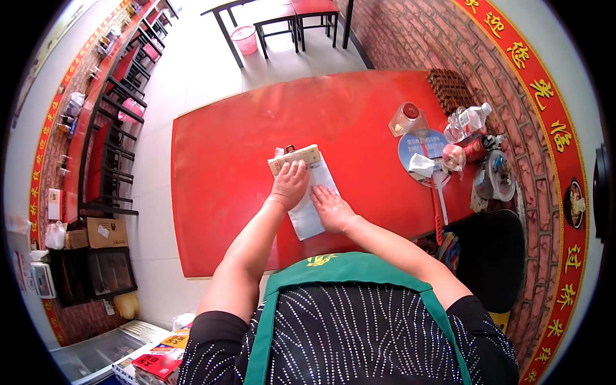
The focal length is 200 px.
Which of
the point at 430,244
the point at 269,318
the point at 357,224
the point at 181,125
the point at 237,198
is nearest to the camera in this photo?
the point at 269,318

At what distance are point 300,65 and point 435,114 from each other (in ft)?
4.543

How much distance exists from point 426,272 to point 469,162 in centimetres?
92.0

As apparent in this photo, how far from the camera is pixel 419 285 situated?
0.191 meters

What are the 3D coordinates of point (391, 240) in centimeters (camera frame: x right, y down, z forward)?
(16.0, 9.0, 34.2)

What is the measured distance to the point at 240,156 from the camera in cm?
57.7

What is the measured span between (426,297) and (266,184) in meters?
0.486

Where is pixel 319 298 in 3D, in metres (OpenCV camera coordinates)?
(0.013, 0.110, 0.185)

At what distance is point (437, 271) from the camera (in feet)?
0.809

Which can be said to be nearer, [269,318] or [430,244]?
[269,318]

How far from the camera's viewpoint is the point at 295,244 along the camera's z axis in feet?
1.748

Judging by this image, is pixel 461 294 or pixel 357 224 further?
pixel 357 224

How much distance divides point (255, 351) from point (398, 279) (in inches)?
6.80

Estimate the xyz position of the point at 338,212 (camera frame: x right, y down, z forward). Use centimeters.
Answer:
(7.5, 4.7, 46.6)

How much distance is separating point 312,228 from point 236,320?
1.180 ft

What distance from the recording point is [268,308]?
17.7 centimetres

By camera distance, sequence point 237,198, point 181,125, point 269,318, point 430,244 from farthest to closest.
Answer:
point 430,244
point 181,125
point 237,198
point 269,318

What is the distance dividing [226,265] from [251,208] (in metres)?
0.306

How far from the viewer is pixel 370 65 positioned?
56.54 inches

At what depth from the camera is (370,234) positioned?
0.389 meters

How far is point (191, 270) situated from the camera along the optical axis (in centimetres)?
53.4

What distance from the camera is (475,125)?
1.401 ft

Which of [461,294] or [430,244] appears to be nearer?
[461,294]
